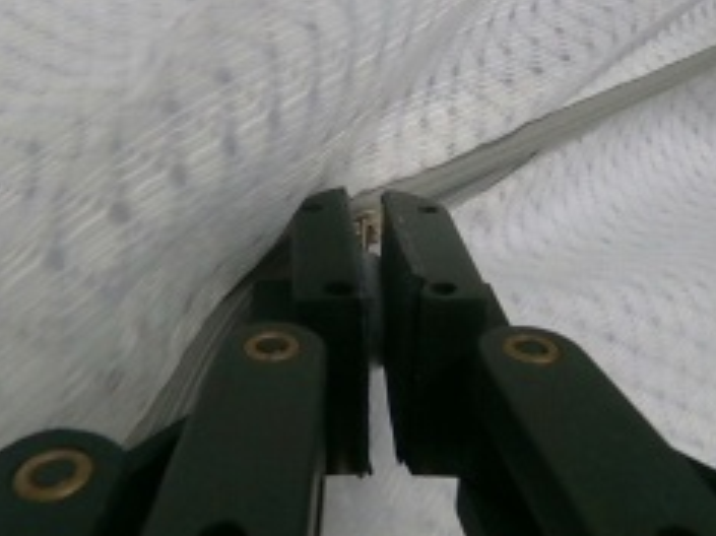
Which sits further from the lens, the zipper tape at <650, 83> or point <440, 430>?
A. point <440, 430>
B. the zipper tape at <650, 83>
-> B.
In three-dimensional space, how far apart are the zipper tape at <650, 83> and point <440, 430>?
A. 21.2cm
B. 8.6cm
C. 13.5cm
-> C.
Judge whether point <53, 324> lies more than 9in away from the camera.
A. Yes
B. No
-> B.
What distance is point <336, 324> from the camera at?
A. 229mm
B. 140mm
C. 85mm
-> C.
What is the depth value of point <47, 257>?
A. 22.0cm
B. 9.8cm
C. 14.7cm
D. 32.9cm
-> B.
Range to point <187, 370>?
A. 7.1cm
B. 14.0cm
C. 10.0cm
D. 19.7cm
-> C.
